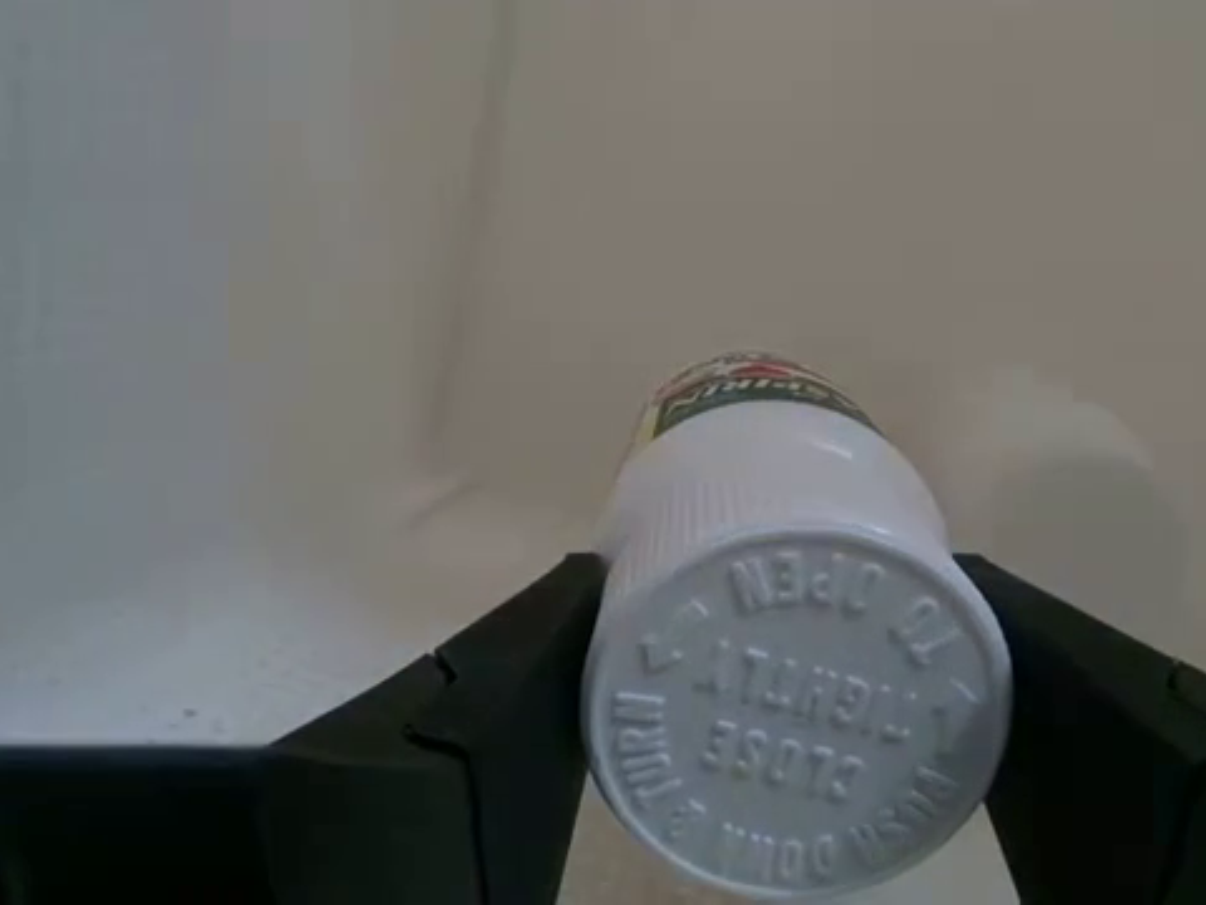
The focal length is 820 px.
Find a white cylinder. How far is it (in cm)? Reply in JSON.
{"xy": [797, 687], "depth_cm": 8.3}
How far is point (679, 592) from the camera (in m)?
0.080
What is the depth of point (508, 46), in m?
0.181
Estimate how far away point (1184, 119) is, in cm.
16.7
